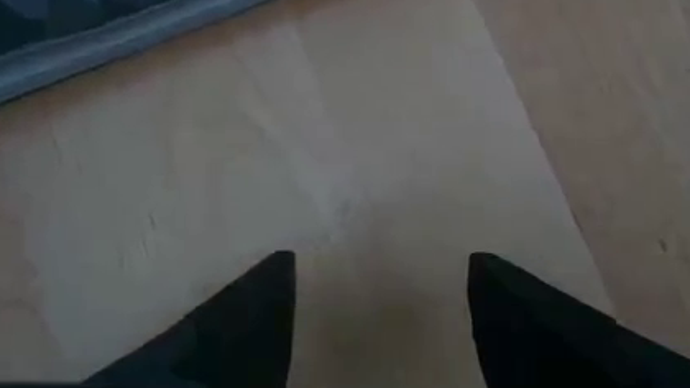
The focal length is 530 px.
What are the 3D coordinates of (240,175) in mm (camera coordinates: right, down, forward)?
(-26, -5, 132)

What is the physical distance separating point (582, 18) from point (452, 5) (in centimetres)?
3.1

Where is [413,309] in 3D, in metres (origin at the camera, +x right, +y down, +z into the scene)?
(0.016, 0.027, 0.125)

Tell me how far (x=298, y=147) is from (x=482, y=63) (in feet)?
0.160

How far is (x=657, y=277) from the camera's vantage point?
0.395 ft

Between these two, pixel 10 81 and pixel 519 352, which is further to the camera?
pixel 10 81

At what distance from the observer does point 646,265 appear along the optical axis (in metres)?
0.121

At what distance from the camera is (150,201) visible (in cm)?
13.4

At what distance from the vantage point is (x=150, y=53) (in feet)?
0.450

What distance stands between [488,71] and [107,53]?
3.72 inches

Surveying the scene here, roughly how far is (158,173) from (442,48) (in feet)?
0.254

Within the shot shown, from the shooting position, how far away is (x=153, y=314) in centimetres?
13.1

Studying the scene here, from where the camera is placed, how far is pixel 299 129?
0.431ft

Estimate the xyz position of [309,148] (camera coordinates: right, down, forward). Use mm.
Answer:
(-9, -11, 131)

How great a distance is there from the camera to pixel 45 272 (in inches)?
5.30

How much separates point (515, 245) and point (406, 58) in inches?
2.02

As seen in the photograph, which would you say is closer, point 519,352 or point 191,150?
point 519,352

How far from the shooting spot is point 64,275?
134mm

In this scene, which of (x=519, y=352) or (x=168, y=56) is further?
(x=168, y=56)

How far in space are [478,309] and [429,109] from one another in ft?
0.166

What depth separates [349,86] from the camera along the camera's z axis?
131mm
